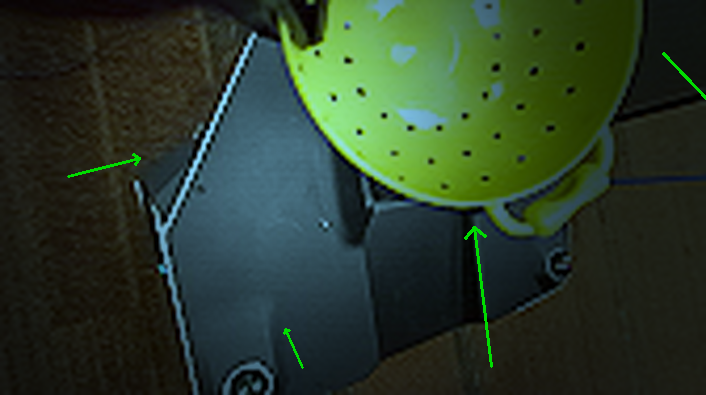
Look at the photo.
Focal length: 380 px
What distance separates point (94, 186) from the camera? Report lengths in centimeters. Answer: It's about 60 cm away.
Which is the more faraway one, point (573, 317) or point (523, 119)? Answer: The farther one is point (573, 317).
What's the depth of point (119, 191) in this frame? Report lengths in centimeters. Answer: The depth is 62 cm.
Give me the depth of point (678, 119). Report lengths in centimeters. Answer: Its depth is about 134 cm.
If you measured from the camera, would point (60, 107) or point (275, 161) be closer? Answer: Point (275, 161) is the nearer one.
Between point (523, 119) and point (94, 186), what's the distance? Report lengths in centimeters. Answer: It's about 66 cm.
